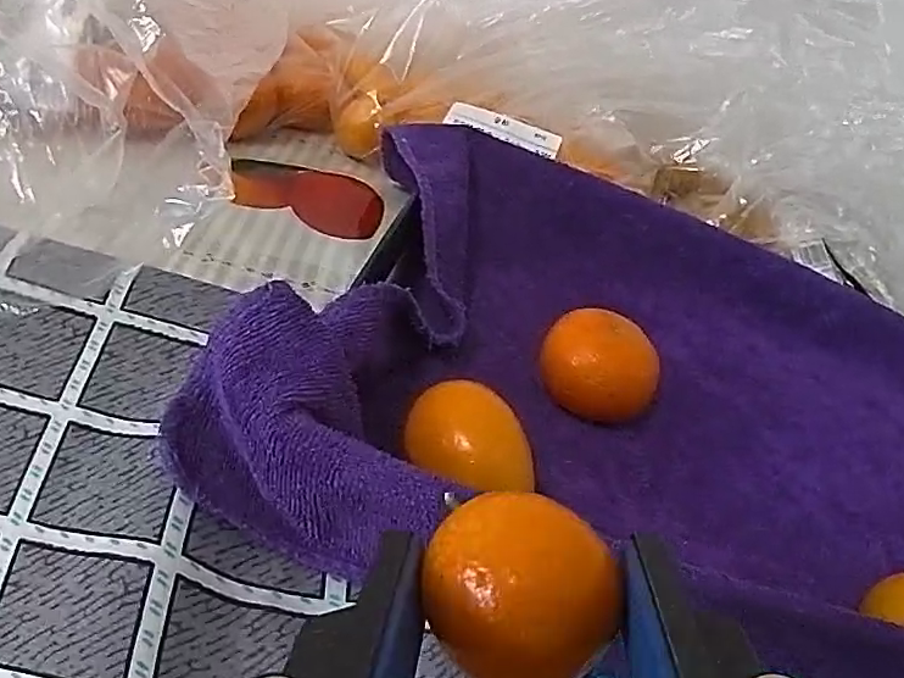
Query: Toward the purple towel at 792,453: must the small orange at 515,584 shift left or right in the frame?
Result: right
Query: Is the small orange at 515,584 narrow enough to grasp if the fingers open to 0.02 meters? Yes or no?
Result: no
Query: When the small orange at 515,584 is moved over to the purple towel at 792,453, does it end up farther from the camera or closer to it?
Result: farther
